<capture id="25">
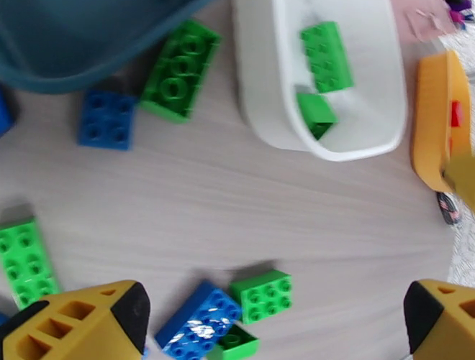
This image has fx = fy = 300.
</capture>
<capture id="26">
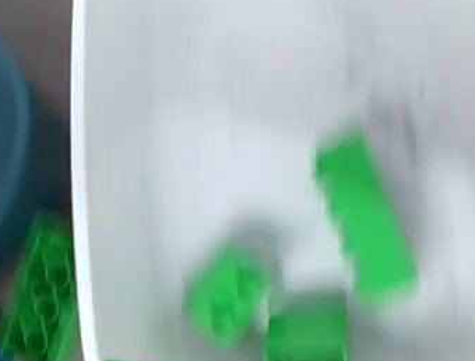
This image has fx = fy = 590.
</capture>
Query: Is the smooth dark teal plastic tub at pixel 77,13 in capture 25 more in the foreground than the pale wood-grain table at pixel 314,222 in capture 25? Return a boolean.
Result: true
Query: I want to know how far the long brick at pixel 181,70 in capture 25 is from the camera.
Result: around 0.181 m
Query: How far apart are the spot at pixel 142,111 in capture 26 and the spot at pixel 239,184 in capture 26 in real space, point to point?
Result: around 0.053 m
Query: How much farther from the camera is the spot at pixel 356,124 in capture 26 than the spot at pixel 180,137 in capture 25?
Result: 0.048 m
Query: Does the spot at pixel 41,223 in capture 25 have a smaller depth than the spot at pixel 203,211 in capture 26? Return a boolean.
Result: true
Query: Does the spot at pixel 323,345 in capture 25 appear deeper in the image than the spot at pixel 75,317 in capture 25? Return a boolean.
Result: true
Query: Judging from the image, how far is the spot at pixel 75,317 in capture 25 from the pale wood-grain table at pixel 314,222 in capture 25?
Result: around 0.242 m
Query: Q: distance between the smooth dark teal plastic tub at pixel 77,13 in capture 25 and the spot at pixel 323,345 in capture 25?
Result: around 0.393 m
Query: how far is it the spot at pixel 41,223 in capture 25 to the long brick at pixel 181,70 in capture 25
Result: around 0.131 m
